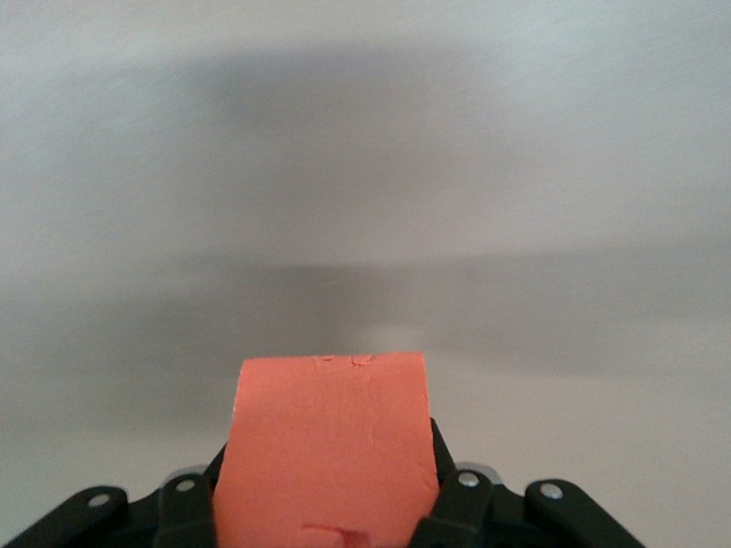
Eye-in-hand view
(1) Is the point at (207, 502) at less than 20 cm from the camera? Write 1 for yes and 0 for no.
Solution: 1
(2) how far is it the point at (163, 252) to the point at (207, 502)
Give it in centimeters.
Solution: 18.5 cm
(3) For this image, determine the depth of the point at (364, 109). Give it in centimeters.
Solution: 20.8 cm
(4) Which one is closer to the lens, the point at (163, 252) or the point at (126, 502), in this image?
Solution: The point at (126, 502)
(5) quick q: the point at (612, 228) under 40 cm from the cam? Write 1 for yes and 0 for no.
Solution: 1
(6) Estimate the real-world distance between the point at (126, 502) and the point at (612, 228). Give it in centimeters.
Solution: 22.7 cm
